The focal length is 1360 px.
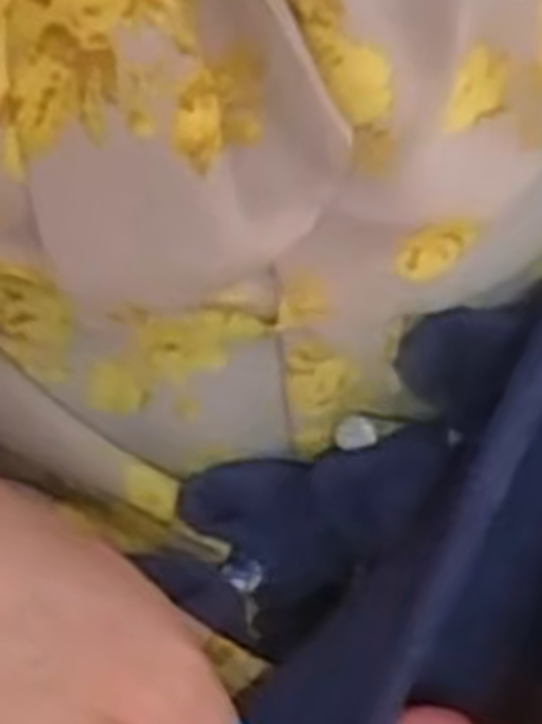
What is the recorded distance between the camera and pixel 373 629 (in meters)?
0.32

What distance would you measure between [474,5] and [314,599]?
0.586 feet

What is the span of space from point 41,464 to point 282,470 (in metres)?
0.06

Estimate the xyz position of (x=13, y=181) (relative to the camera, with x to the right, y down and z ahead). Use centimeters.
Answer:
(-4.5, -3.1, 24.8)

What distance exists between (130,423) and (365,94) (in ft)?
0.44

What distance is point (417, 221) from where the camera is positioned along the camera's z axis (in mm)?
252

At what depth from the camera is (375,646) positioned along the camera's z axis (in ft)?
1.04

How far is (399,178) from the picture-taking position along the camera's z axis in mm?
243

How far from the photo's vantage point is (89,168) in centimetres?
24.2

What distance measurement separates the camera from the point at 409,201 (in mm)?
248

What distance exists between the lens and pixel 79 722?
24.8 centimetres

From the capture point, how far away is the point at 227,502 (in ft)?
1.16

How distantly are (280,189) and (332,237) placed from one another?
0.02 meters

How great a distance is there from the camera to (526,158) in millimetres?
251

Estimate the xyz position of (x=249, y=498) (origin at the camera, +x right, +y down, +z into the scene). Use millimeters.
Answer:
(-5, 36, 353)

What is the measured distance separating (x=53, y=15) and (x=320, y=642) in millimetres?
167

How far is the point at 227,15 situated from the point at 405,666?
0.15 meters

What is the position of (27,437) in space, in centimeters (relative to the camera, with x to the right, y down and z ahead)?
(-6.1, 1.9, 34.6)
